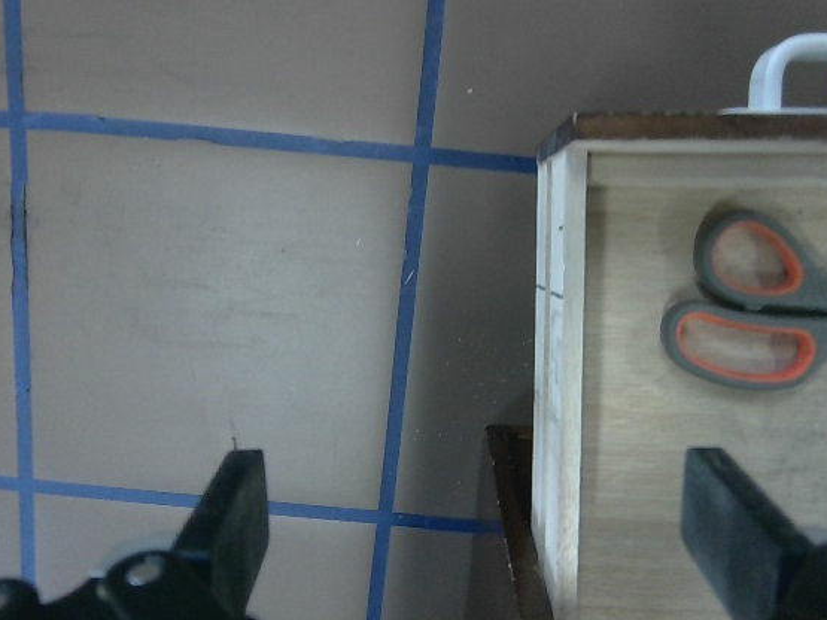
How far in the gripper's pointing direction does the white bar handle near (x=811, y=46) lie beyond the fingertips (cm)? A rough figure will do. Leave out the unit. 14
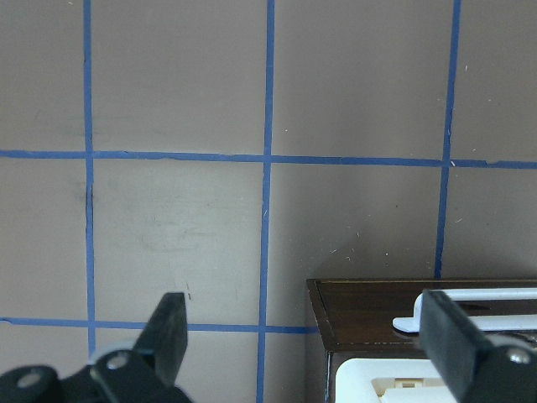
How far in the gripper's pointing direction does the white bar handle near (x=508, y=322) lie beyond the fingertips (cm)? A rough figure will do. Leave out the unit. 18
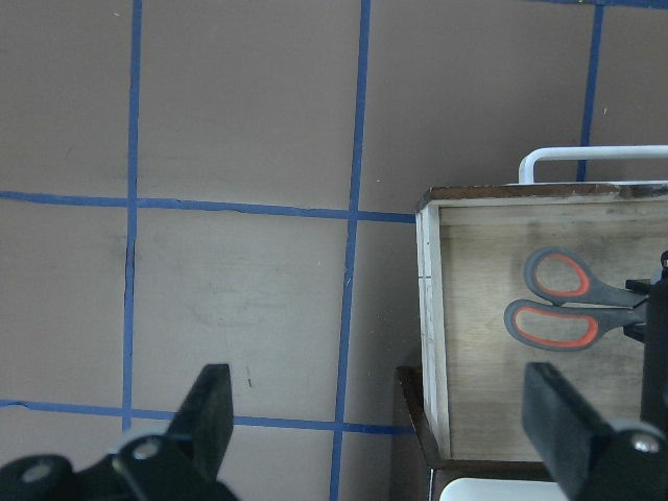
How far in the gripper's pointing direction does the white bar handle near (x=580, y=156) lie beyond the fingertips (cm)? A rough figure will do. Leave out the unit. 25
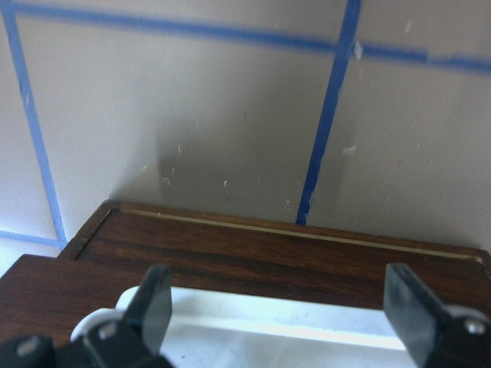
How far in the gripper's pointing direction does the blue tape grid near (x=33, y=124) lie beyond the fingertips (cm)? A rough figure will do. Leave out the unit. 17
